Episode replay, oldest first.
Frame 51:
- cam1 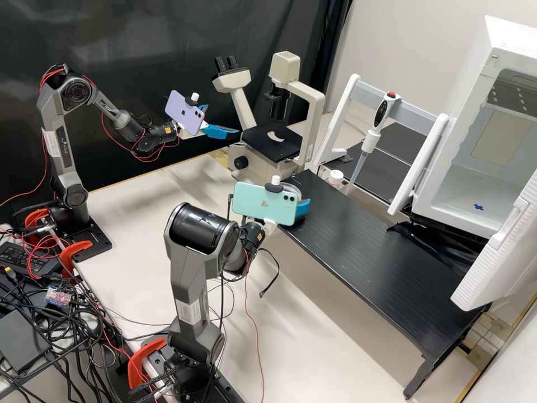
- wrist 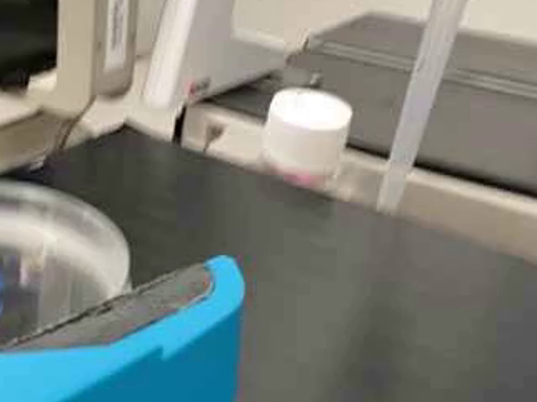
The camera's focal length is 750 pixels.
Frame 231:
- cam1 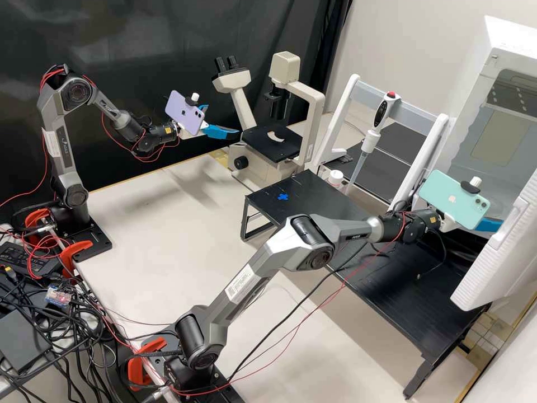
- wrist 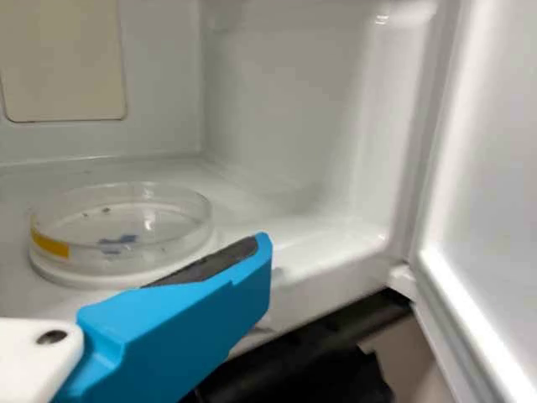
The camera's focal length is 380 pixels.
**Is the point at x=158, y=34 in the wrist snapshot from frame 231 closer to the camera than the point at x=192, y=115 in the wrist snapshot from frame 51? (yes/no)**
Yes

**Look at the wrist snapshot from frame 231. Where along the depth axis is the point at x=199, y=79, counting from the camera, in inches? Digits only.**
15.2

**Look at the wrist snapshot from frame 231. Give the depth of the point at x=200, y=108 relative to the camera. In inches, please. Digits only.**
15.5

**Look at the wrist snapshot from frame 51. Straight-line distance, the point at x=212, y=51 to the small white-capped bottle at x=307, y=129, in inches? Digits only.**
3.9

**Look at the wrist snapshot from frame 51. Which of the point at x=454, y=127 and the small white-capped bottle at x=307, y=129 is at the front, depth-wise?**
small white-capped bottle at x=307, y=129

